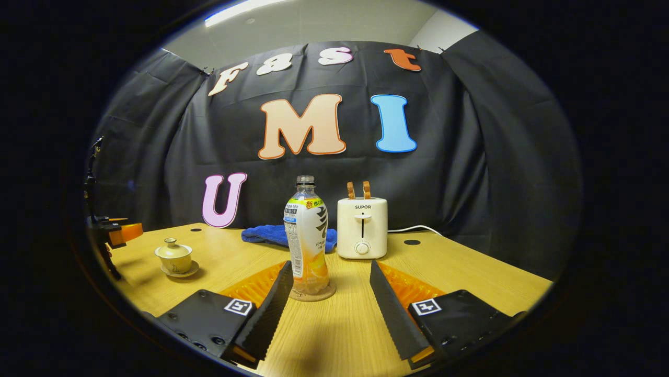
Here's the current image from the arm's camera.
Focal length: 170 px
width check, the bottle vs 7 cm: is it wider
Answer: No
